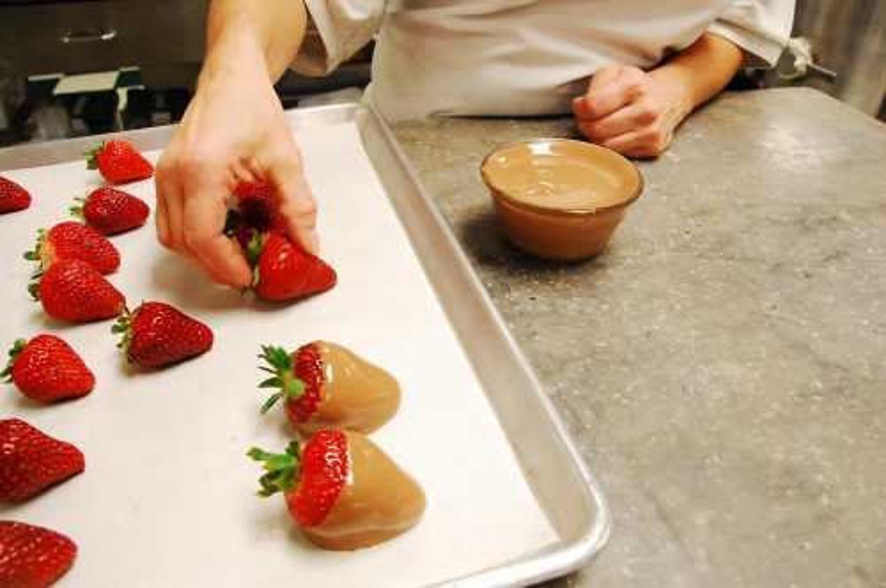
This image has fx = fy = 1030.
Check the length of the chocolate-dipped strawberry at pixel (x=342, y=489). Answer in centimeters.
about 7.4 cm

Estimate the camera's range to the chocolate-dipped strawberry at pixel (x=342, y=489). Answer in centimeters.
about 41.1 cm

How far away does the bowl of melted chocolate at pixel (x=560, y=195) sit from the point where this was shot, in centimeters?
about 56.3 cm

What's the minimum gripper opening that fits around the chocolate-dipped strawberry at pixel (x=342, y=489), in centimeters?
about 4.8 cm

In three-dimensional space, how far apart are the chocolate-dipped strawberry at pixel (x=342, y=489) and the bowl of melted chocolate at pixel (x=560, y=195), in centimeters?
about 22.7 cm

